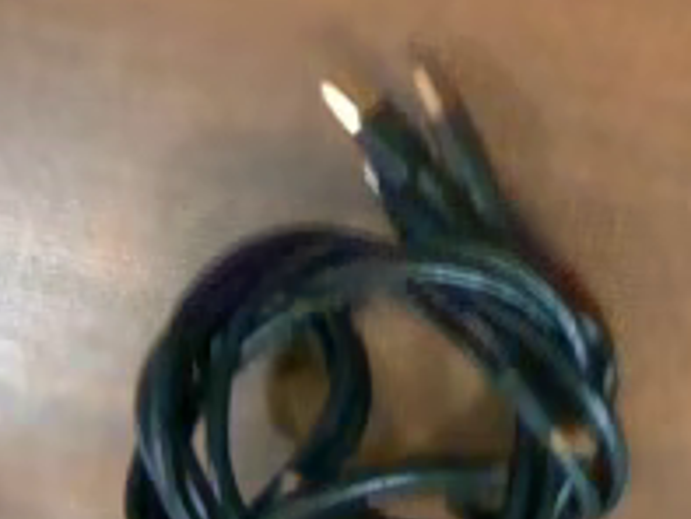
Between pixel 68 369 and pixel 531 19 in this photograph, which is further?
pixel 68 369

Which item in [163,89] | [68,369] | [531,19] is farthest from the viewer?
[68,369]

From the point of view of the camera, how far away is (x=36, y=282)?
364 mm

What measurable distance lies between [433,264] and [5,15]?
16.7 centimetres

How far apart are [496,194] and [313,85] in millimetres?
61

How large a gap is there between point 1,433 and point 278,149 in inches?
5.22

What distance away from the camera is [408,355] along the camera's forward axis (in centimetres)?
31.3

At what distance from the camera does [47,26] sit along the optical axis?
1.152ft

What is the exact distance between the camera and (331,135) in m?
0.32

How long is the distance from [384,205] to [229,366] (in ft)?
0.19

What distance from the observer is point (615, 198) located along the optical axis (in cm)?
28.3

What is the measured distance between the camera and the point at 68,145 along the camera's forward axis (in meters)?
0.35

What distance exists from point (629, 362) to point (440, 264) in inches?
2.23

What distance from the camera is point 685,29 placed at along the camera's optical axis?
27.0cm

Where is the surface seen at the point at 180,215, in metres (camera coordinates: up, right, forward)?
(0.013, -0.046, 0.339)

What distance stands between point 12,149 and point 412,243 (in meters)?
0.15

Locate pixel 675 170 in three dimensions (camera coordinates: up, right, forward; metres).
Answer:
(0.022, 0.082, 0.275)

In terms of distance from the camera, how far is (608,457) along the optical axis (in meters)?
0.28

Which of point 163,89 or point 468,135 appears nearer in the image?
point 468,135

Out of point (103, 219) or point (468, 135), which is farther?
point (103, 219)

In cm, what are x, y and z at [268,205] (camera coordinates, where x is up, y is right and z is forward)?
(1.6, -2.1, 32.7)

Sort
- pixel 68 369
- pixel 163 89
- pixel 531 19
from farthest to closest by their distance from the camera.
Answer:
pixel 68 369, pixel 163 89, pixel 531 19

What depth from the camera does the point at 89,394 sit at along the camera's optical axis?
0.36 meters
